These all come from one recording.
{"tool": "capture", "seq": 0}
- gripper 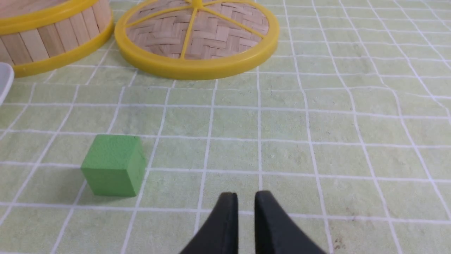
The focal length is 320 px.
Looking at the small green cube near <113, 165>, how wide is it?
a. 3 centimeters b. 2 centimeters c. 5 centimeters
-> c. 5 centimeters
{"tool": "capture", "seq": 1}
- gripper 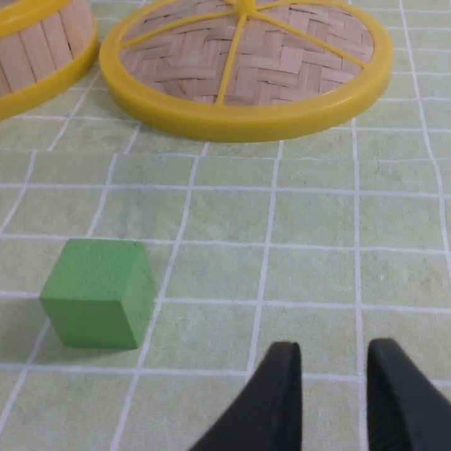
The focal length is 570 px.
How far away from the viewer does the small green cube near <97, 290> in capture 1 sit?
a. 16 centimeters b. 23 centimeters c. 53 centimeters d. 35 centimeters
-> b. 23 centimeters
